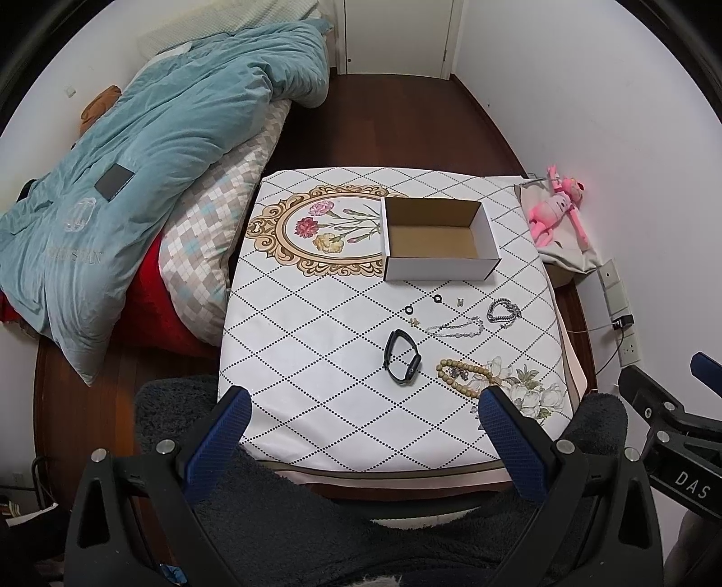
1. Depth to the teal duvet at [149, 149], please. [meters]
0.350 meters
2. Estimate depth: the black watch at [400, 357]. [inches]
15.4 inches
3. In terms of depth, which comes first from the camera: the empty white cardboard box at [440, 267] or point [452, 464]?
point [452, 464]
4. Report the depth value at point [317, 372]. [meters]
0.380 meters
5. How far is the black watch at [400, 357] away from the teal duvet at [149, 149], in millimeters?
603 millimeters
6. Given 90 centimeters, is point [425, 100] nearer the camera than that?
no
